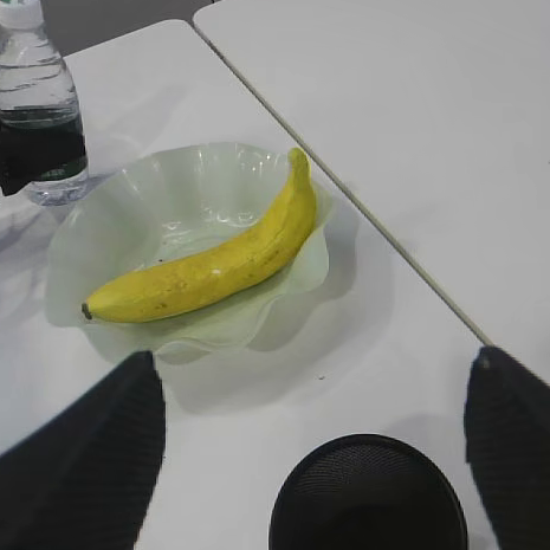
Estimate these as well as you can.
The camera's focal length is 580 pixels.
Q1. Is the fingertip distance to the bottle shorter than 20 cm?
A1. no

